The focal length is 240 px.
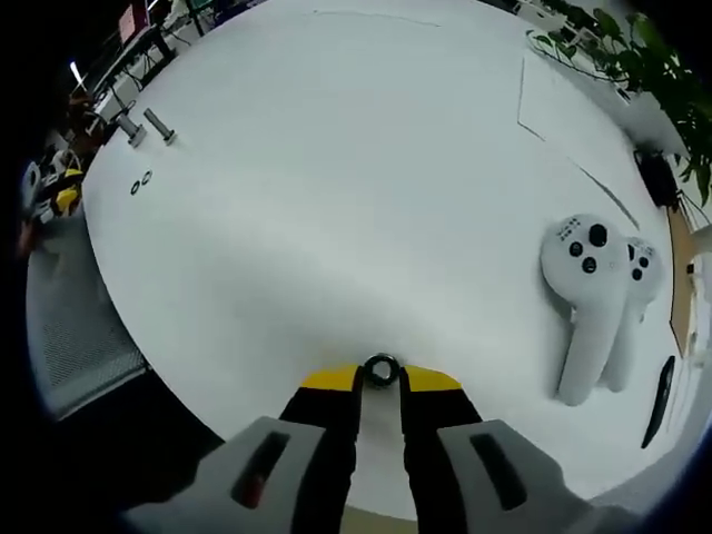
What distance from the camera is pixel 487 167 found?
0.494ft

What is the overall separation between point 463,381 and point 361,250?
101 millimetres

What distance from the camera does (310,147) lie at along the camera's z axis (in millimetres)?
156

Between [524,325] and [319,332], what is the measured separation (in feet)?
0.426

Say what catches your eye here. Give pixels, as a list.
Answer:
- white controllers (595, 295)
- dark pen (658, 401)

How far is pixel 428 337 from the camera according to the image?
0.416 ft

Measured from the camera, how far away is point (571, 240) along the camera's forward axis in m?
0.111

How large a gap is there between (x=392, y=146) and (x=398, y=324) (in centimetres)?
12.2

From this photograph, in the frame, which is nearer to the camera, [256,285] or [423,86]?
[256,285]

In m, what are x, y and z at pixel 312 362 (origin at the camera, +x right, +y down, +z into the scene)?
(-0.034, 0.057, 0.125)

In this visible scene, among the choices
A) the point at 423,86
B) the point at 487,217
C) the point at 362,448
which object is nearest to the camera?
the point at 362,448

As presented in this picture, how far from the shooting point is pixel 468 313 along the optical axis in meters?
0.129

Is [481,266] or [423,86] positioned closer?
[481,266]

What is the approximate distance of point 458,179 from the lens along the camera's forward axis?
148 mm

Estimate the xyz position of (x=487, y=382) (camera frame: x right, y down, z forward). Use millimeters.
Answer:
(73, 73, 119)

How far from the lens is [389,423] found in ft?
0.380

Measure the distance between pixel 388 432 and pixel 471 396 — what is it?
0.055m

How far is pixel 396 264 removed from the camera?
0.136 meters
